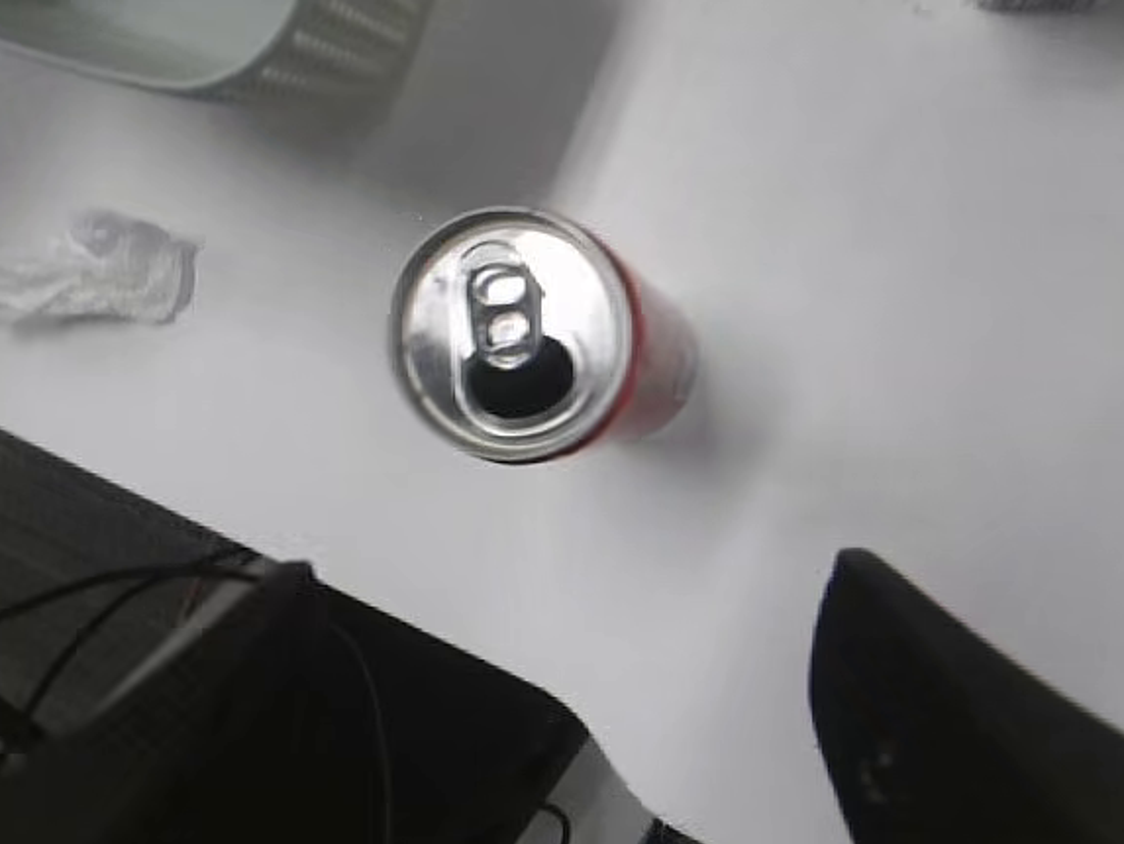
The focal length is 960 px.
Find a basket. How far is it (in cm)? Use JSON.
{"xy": [183, 48], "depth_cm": 36.2}
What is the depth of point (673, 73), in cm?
33.2
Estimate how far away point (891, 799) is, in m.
0.098
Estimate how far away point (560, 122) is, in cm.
34.0
